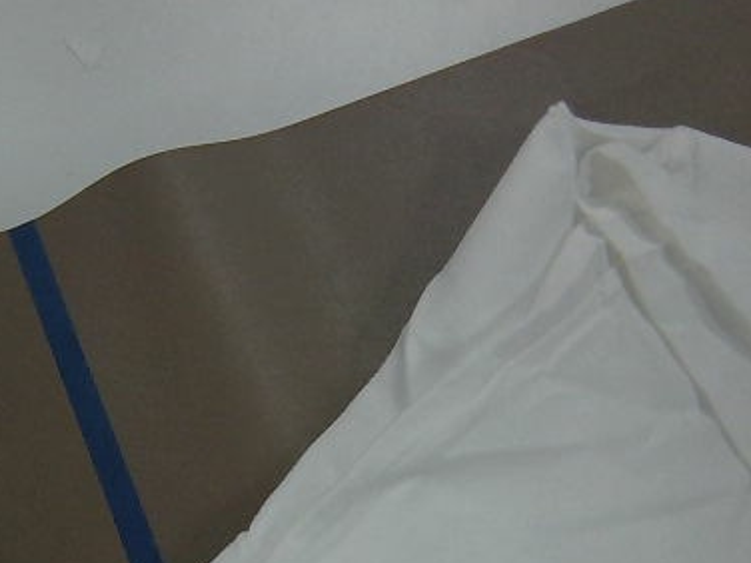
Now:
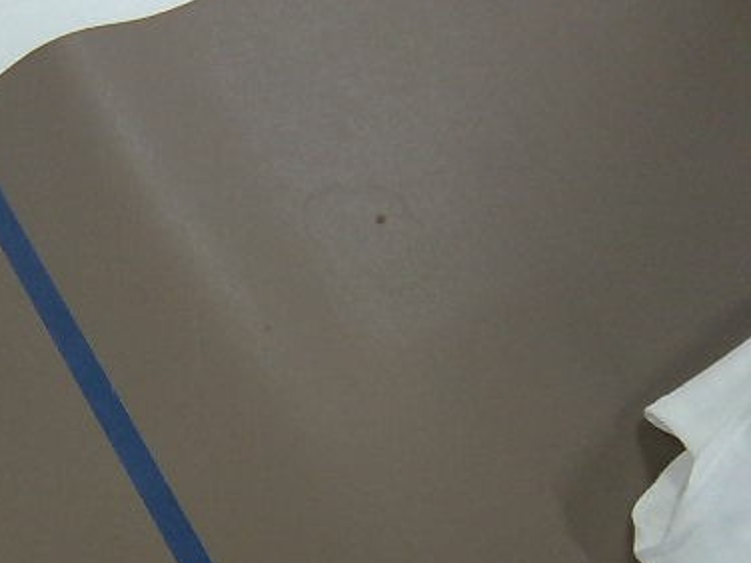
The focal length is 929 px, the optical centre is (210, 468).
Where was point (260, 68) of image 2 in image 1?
[359, 203]
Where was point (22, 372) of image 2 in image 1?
[63, 510]
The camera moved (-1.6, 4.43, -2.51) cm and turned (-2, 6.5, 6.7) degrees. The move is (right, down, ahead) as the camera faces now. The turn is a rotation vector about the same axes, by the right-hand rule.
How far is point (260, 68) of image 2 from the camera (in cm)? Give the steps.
Same point in image 1: (359, 203)
Lens distortion: small
Without the rotation = (359, 203) rotated by (2, -6.5, -6.7) degrees = (220, 161)
Disparity in y = 161 − 68 = 93 px
Pixels from centre = 161 − 468 = -307 px
Depth = (focal length × move down − pixels from centre × move ahead) ÷ disparity = (929 × 4.43 − (-307) × (-2.51)) ÷ 93 = (4115.47 − 770.57) ÷ 93 = 3344.9 ÷ 93 = 36.0 cm
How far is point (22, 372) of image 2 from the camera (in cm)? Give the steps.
Same point in image 1: (63, 510)
Lens distortion: small
Without the rotation = (63, 510) rotated by (2, -6.5, -6.7) degrees = (-43, 502)
Disparity in y = 502 − 372 = 130 px
Pixels from centre = 502 − 468 = 34 px
Depth = (focal length × move down − pixels from centre × move ahead) ÷ disparity = (929 × 4.43 − 34 × (-2.51)) ÷ 130 = (4115.47 − (-85.34)) ÷ 130 = 4200.81 ÷ 130 = 32.3 cm
